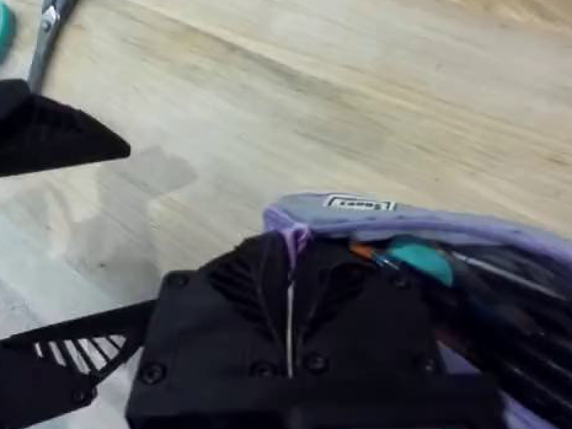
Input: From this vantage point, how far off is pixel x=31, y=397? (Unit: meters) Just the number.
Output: 0.202
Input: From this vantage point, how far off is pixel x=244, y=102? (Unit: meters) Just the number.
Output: 0.359
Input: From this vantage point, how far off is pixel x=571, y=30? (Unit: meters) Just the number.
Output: 0.298
